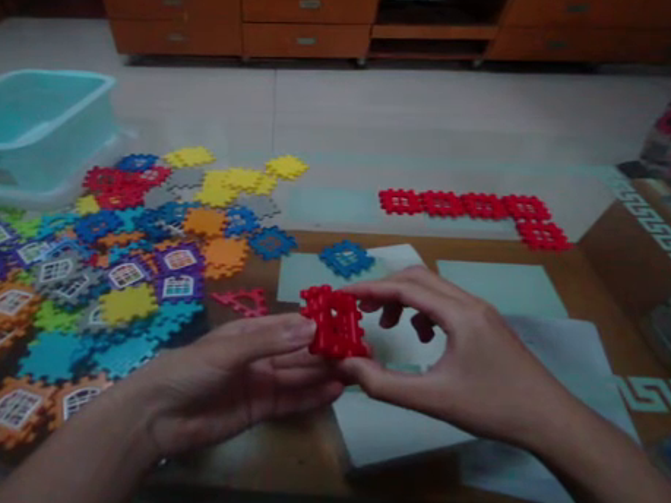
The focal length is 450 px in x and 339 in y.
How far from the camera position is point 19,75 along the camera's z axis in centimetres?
53.6

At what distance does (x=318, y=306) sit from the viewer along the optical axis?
1.012 feet

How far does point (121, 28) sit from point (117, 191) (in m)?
1.428

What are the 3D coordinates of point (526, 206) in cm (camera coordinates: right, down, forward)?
(25.7, -8.2, 64.5)

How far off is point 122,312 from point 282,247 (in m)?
0.196

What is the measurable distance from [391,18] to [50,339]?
191.2 centimetres

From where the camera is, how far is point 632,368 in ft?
3.024

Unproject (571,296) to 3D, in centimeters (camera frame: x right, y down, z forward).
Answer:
(45.3, 10.2, 100.6)

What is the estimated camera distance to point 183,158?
656 mm

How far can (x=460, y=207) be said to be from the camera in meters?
0.632

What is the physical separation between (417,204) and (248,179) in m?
0.238

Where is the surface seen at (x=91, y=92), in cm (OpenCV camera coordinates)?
(-34.6, -28.6, 55.9)

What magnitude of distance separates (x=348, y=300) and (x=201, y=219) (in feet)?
0.955

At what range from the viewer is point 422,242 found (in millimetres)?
863

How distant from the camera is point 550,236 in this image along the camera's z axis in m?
0.608

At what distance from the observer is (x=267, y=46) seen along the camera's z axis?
1.598m

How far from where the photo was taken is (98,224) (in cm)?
53.7
